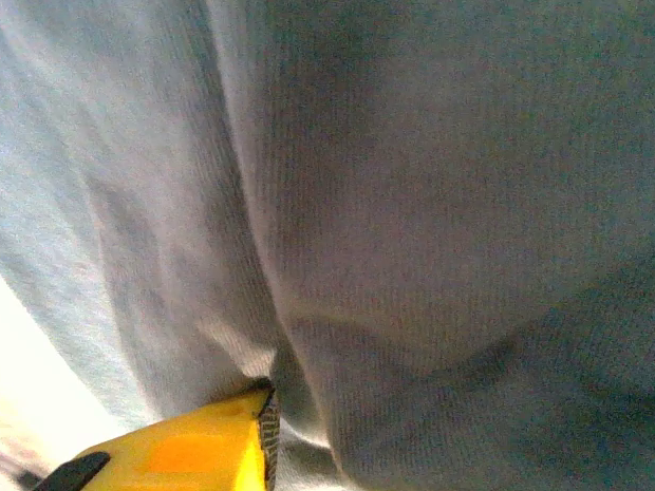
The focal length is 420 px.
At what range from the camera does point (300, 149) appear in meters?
0.066

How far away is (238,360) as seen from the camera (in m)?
0.096

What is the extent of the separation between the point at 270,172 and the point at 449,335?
0.041 metres

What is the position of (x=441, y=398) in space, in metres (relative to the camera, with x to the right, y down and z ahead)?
(0.022, 0.029, 0.078)

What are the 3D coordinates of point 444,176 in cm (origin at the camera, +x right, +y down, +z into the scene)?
(1.8, -1.0, 6.3)

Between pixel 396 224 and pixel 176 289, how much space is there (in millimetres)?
56

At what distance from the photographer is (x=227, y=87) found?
0.213 feet

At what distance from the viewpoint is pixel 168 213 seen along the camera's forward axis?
0.286ft

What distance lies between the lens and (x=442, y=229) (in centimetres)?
6.6

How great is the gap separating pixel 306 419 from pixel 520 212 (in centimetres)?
6.9

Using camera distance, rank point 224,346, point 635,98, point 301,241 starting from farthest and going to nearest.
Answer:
point 224,346
point 301,241
point 635,98

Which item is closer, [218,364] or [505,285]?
[505,285]

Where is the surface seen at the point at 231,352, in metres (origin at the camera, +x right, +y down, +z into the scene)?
(-0.022, 0.025, 0.096)

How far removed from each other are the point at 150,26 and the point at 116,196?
4.2cm

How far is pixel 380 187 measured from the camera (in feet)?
0.218

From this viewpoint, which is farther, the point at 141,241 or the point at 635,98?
the point at 141,241

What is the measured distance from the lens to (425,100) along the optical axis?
59 millimetres

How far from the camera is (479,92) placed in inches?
2.20

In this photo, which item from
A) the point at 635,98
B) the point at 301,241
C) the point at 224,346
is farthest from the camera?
the point at 224,346

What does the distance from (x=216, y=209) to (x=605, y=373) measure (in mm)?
73

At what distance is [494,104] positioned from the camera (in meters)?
0.056

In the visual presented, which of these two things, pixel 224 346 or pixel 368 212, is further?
pixel 224 346
